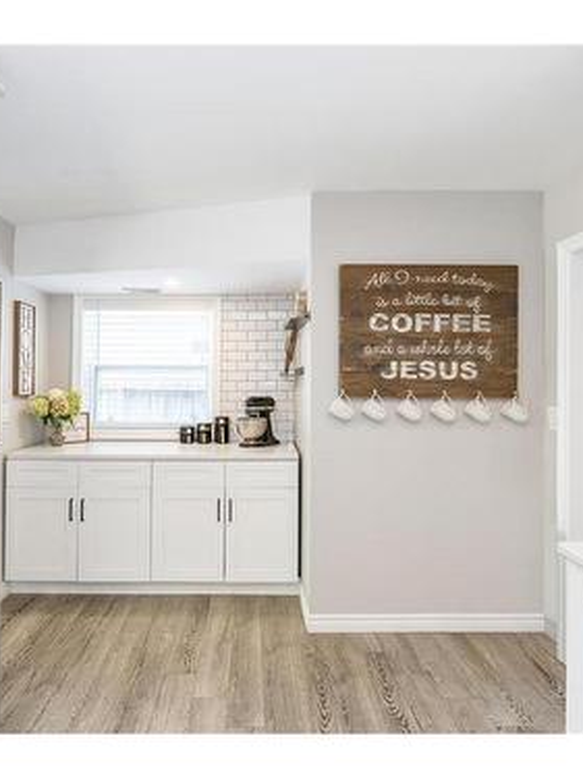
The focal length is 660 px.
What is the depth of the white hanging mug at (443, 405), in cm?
344.1
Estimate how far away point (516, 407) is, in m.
3.441
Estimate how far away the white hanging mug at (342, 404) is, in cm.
344.7
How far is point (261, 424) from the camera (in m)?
4.465
